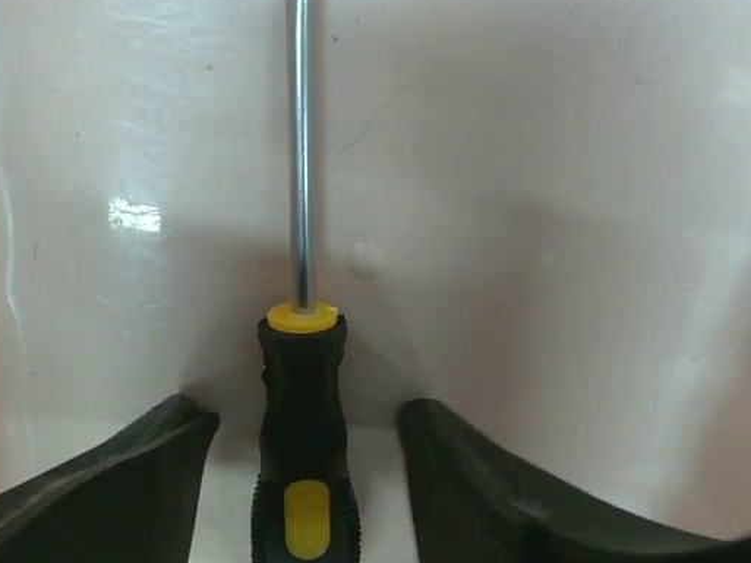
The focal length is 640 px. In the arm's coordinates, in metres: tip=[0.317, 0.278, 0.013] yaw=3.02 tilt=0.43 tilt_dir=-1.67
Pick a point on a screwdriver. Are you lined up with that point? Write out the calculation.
Screwdriver: at (303, 509)
Spot straight below the gripper: (301, 407)
Offset right in the image ≈ 0.001 m
Offset up in the image ≈ -0.014 m
Image right, in the arm's axes = (cos(yaw), sin(yaw)) = (cos(3.02), sin(3.02)) = (-0.993, 0.121)
Image up, in the arm's axes = (-sin(yaw), cos(yaw)) = (-0.121, -0.993)
Move = offset right * image right + offset up * image up = 0.001 * (-0.993, 0.121) + (-0.014) * (-0.121, -0.993) = (0.001, 0.014) m
New position = tip + move = (0.317, 0.278) + (0.001, 0.014) = (0.318, 0.292) m
Distance to move = sqrt(0.001^2 + 0.014^2) = 0.014 m
Lined up (within 0.02 m)? 0.014 < 0.02, so yes
